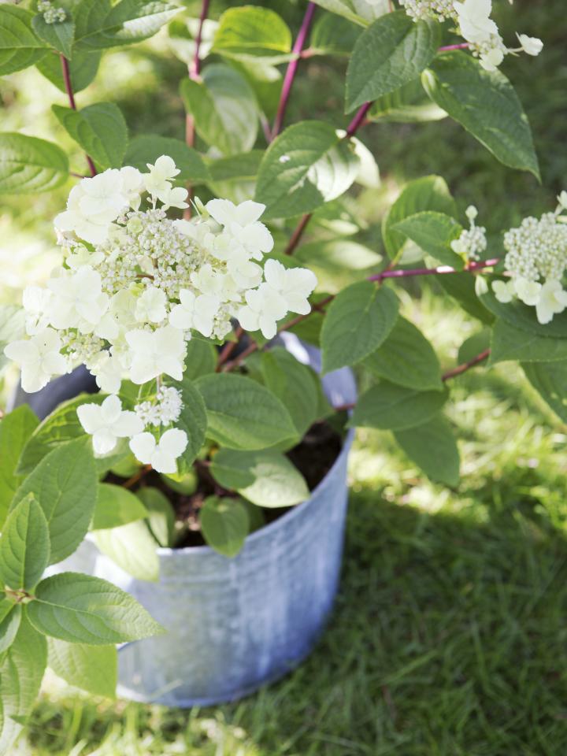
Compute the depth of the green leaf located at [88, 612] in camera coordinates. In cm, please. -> 87.5 centimeters.
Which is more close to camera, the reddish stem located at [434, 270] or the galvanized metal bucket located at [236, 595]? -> The reddish stem.
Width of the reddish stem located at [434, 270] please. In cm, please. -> 0.5 centimeters.
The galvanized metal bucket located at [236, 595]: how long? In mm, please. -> 353 millimeters.
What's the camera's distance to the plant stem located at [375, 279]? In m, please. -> 1.002 meters.
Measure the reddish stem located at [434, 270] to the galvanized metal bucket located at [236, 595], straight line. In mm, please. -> 350 millimeters.
